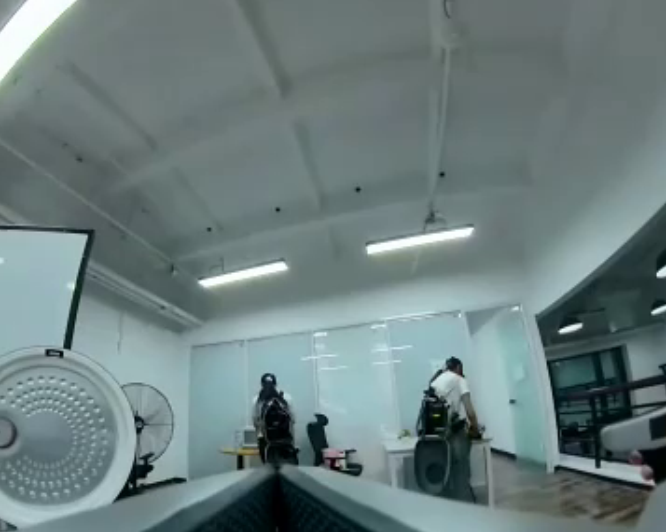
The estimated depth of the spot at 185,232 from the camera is 3.90 m.
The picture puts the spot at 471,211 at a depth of 4.20 m.
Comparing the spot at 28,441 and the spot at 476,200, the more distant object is the spot at 476,200.
